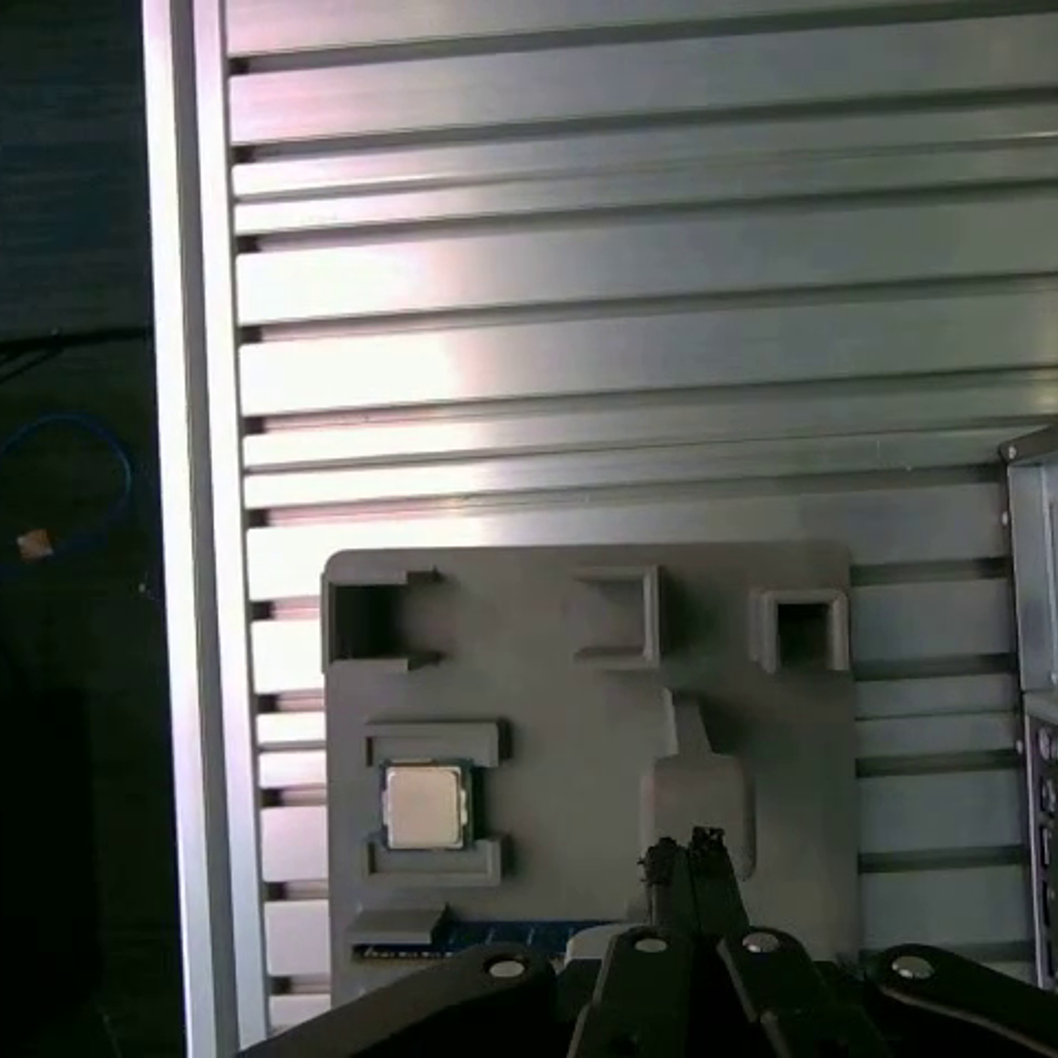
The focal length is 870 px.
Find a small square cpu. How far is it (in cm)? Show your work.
Location: (424, 794)
Opposite edges: (382, 806), (468, 806)
Span in the image = 468 - 382 = 86 px
Real span ≈ 3.5 cm
Depth = focal length · real span / span in the image = 870 · 3.5 / 86 = 35.4 cm
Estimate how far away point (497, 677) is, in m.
0.362
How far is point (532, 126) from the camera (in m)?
0.376
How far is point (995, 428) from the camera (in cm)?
36.6
